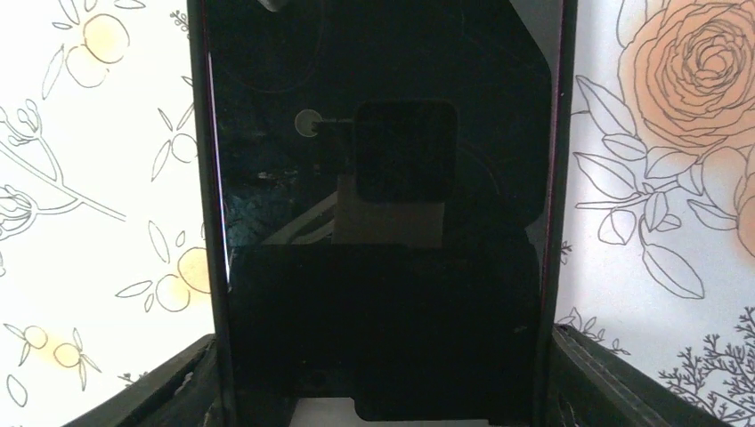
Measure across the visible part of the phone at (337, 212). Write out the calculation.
Actual size ≈ 7.9 cm
Opposite edges: (204, 213), (544, 211)
Size in pixels = √((544 - 204)² + (213 - 211)²) = 340 px
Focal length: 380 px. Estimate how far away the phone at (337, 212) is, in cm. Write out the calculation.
Depth = focal length · actual size / size in pixels = 380 · 7.9 / 340 = 8.8 cm
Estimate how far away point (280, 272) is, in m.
0.09
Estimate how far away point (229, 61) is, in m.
0.08
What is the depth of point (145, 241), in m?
0.09
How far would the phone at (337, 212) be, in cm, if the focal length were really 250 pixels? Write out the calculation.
Depth = focal length · actual size / size in pixels = 250 · 7.9 / 340 = 5.8 cm
